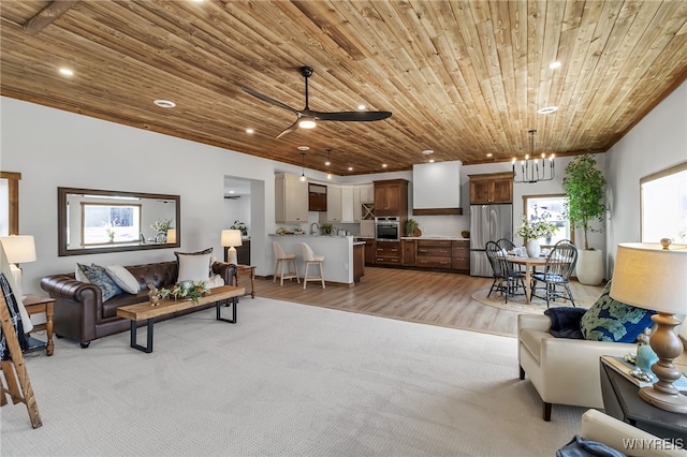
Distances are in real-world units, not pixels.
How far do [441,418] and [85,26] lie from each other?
13.0 feet

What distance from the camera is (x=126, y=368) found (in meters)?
3.03

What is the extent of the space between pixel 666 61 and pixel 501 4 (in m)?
2.20

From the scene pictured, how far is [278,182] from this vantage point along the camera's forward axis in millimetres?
7973

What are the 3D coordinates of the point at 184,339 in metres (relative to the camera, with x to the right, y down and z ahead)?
(-1.82, 1.27, 3.77)

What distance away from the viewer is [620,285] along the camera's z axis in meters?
1.59

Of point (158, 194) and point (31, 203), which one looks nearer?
point (31, 203)

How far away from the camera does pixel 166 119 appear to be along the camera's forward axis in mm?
4926

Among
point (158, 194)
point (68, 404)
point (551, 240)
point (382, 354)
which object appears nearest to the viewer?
point (68, 404)

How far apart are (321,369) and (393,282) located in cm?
451

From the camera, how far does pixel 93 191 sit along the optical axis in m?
4.67

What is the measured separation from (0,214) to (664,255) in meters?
5.95

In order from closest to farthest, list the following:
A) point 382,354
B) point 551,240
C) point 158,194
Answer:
point 382,354 → point 158,194 → point 551,240

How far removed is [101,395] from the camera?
256 centimetres

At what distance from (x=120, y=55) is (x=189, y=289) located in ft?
8.03

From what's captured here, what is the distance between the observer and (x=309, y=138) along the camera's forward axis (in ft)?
19.9

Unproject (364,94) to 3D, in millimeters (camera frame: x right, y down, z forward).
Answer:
(252, -1609, 3967)

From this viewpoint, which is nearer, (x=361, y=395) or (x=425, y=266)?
(x=361, y=395)

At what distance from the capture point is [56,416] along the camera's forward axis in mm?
2279

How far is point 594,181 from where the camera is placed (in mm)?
6801

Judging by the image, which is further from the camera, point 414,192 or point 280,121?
point 414,192

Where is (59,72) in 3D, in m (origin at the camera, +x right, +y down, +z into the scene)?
(-2.92, -1.60, 3.38)

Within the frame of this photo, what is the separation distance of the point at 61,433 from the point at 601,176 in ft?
30.2
